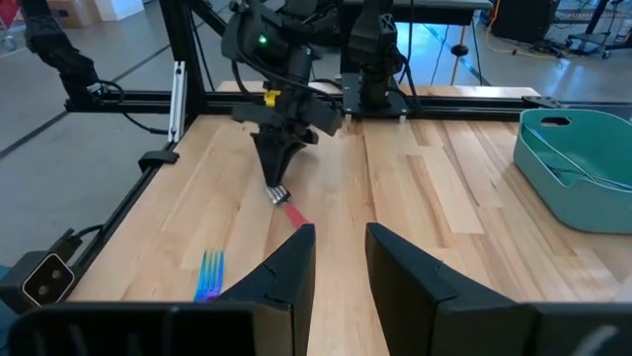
The spot at (401, 173) sits 499mm from the camera.
The distance from the camera to the spot at (487, 153) is 543mm.
The distance between the lens and the spot at (614, 124) is 472mm.
Relative to the spot at (408, 245), the spot at (38, 75) is further back by 2946mm.
